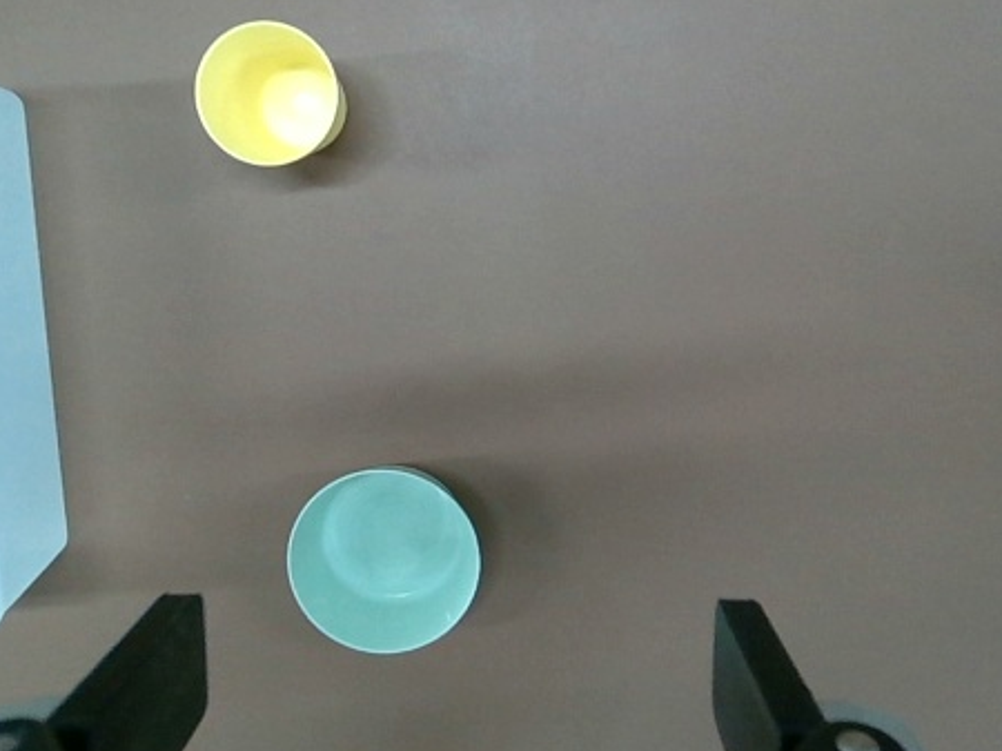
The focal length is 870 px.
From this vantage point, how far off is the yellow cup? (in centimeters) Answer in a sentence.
I'd estimate 53.9 centimeters.
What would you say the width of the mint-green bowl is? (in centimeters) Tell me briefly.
Maybe 12.2 centimeters.
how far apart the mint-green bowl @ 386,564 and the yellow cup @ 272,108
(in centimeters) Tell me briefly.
Looks like 30.8 centimeters.
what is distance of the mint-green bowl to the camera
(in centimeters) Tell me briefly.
57.9 centimeters.
